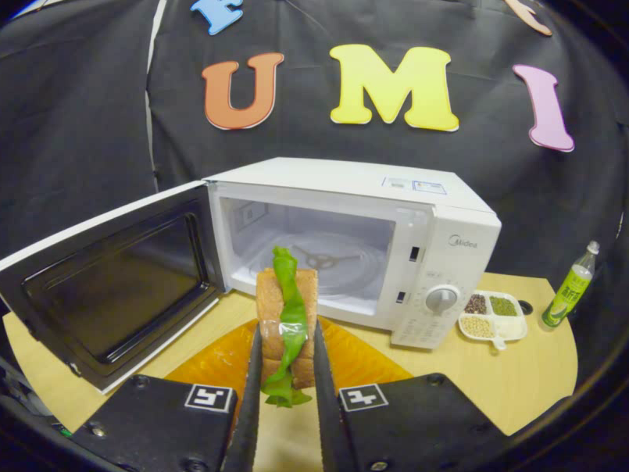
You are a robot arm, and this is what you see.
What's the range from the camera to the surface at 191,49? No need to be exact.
53 centimeters.
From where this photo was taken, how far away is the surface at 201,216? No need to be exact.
37 centimeters.
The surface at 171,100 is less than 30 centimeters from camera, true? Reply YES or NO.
NO.
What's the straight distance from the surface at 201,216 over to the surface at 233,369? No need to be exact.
33 centimeters.
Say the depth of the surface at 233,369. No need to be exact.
9 centimeters.
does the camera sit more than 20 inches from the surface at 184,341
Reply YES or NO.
NO.
